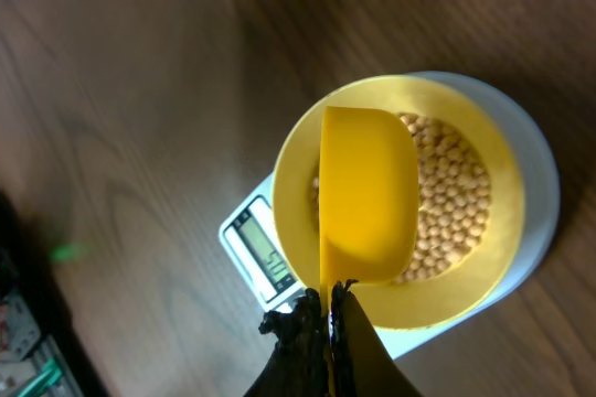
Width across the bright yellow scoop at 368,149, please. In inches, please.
Around 1.2 inches
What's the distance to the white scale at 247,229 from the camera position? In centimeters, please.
Around 27.8 centimeters
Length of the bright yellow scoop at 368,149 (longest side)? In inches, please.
Around 2.2 inches
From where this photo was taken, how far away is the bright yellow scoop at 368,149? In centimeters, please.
Around 11.2 centimeters
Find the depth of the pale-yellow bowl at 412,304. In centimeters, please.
Around 18.3 centimeters
